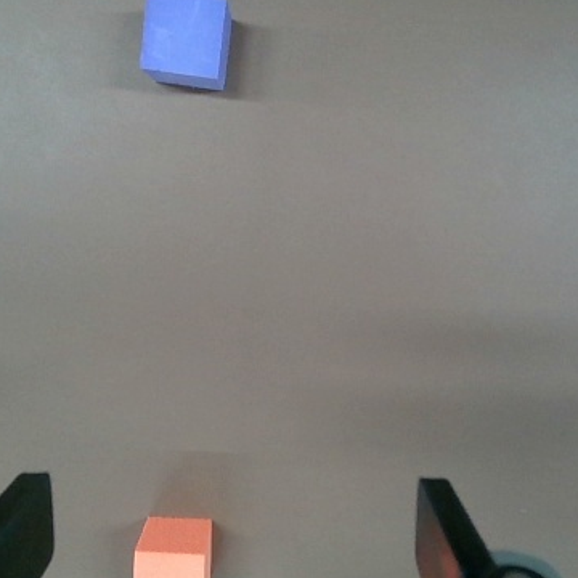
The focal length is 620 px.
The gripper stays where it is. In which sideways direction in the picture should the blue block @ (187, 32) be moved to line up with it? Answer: right
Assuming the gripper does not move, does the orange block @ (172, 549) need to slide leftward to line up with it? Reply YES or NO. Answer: NO
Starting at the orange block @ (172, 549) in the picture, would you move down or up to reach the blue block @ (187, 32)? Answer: up
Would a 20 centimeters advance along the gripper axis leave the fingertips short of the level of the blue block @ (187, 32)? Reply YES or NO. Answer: YES
